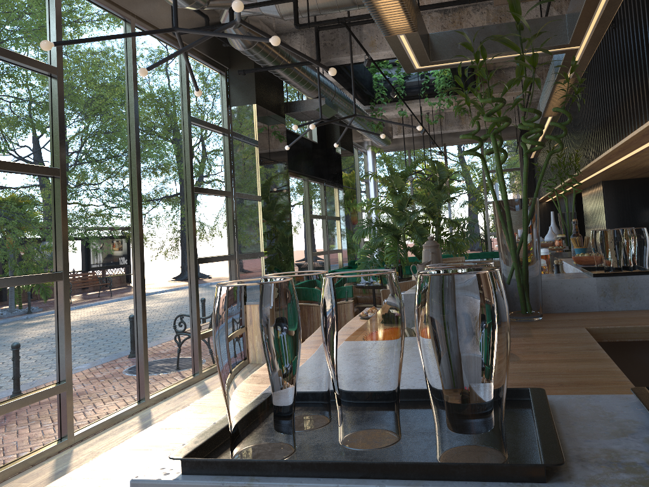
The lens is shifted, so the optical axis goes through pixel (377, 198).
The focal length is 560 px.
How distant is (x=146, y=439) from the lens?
121 centimetres

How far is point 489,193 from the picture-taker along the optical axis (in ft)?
48.4

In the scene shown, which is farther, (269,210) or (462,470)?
(269,210)

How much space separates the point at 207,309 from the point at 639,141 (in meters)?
4.92

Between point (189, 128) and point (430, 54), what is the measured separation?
14.1 ft

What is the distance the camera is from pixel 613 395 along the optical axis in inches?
32.0

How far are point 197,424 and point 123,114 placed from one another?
4.73 metres

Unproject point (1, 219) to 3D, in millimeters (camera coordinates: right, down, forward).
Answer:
(-2647, 145, 3956)

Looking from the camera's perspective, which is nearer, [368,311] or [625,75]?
[368,311]

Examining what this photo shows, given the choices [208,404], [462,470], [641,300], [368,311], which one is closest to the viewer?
[462,470]

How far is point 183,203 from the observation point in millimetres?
6261

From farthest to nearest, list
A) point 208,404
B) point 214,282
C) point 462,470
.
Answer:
point 214,282
point 208,404
point 462,470

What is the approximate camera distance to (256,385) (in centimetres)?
64

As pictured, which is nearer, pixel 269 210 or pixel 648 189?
pixel 269 210

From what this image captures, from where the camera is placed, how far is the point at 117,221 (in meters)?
5.16

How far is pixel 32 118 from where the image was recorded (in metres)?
4.29

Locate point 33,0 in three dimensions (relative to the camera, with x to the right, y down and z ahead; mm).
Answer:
(-2695, -1541, 4393)

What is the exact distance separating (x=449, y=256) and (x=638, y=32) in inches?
443

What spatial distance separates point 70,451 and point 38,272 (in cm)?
136

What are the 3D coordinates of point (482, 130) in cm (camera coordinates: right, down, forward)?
(274, -179, 1478)

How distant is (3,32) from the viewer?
13.4 ft

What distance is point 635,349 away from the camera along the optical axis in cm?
248

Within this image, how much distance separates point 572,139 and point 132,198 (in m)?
5.22
